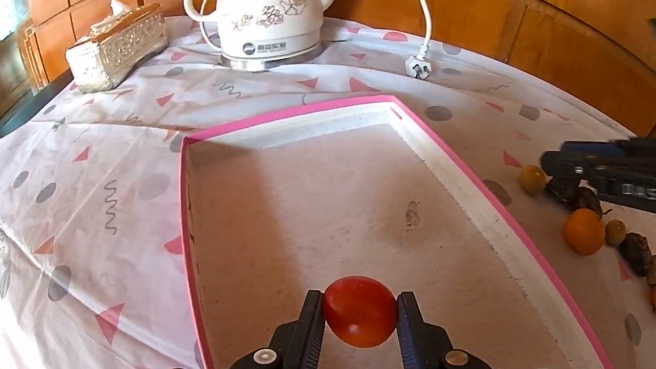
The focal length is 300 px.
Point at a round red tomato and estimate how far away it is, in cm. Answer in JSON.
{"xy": [359, 311], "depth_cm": 10.1}
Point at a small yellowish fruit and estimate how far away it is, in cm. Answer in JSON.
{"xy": [531, 178], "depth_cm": 23.3}
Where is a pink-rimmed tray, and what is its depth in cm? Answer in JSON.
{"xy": [460, 169], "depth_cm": 20.2}
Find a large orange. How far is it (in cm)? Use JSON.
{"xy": [583, 231], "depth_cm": 19.4}
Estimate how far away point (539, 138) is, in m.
0.311
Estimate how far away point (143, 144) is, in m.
0.231
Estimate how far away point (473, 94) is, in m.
0.320
